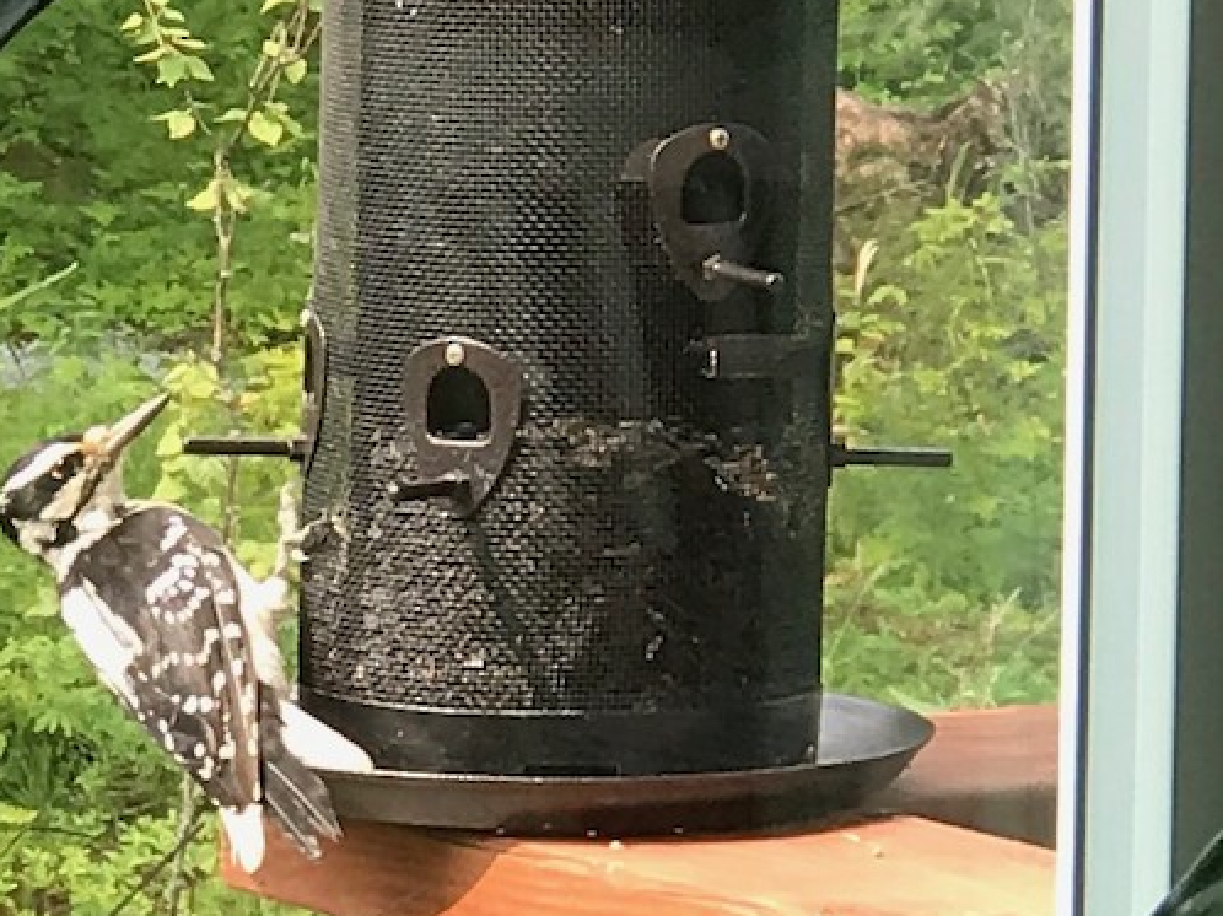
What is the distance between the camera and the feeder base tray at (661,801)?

approx. 184.8 centimeters

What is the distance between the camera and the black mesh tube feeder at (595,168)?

approx. 182.7 centimeters

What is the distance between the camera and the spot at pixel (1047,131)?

approx. 187.1 centimeters

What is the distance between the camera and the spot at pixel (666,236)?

approx. 182.1 centimeters

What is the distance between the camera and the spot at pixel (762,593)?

approx. 185.8 centimeters

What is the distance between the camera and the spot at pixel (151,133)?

approx. 222.1 centimeters

